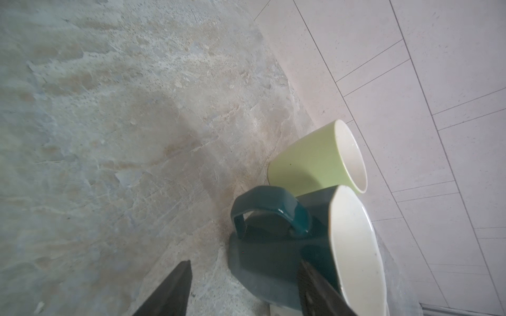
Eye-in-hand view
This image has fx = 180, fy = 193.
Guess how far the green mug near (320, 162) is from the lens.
189 mm.

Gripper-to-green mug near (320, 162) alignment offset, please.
80 mm to the right / 5 mm up.

